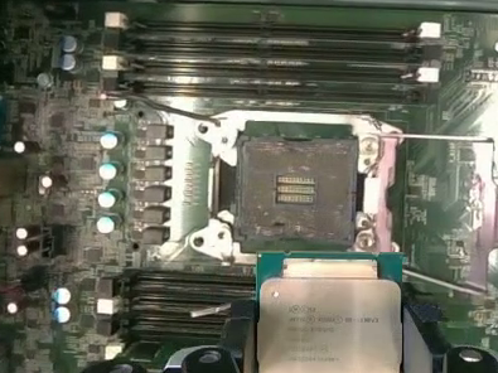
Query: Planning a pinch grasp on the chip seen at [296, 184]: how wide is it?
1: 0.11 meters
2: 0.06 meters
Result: 2
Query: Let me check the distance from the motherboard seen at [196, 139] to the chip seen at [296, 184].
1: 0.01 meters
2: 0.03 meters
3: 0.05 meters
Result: 3
